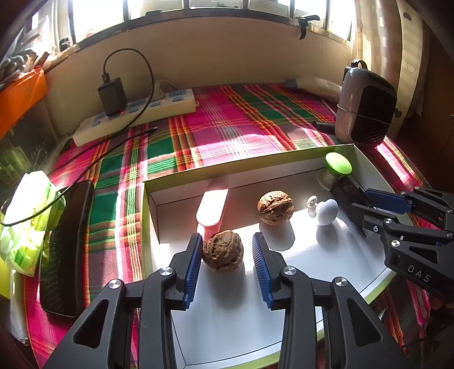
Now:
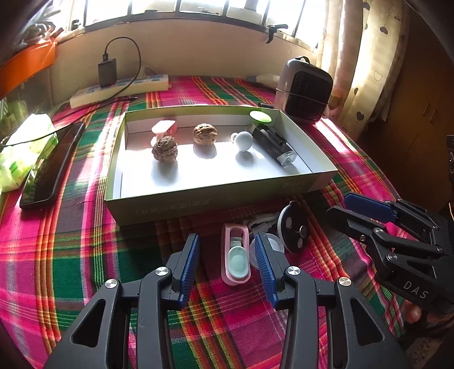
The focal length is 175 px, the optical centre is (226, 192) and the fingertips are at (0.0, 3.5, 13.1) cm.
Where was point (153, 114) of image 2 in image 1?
[190, 177]
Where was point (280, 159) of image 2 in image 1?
[367, 231]
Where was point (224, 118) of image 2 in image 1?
[290, 167]
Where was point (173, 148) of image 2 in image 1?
[236, 261]
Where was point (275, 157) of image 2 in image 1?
[360, 227]
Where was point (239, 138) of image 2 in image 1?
[324, 212]
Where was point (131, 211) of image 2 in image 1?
out of view
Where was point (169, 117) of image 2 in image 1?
[216, 179]
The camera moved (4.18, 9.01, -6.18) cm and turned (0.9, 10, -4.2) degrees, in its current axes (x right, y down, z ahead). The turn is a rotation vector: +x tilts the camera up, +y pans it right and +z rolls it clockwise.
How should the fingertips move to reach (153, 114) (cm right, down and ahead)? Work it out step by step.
Match in image 1: (190, 177)
Lens distortion: too large to triangulate
Depth ≈ 19.9 cm
Right of the camera ≈ -9.7 cm
Down from the camera ≈ -10.3 cm
Offset = (right, down, depth) - fingertips = (-9.7, -10.3, 19.9) - (0.0, 3.5, 13.1) = (-9.7, -13.8, 6.8) cm
Would closing now pinch that exact spot? no
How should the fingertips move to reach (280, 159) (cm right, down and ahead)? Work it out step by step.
Match in image 1: (367, 231)
Lens distortion: too large to triangulate
Depth ≈ 21.0 cm
Right of the camera ≈ 6.7 cm
Down from the camera ≈ -4.2 cm
Offset = (right, down, depth) - fingertips = (6.7, -4.2, 21.0) - (0.0, 3.5, 13.1) = (6.7, -7.7, 7.9) cm
Would closing now pinch that exact spot? no
